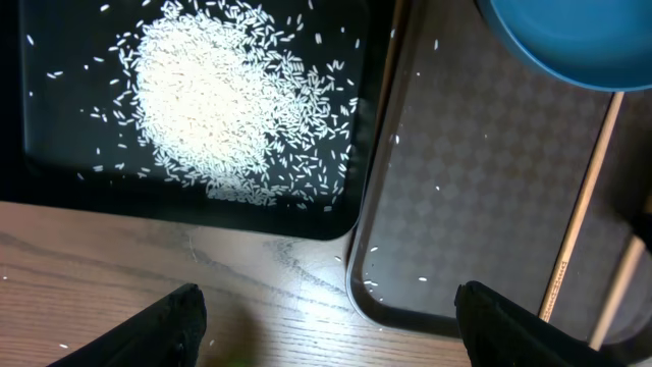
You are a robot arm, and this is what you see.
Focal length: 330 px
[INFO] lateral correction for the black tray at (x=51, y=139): left
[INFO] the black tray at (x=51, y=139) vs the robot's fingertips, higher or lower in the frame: higher
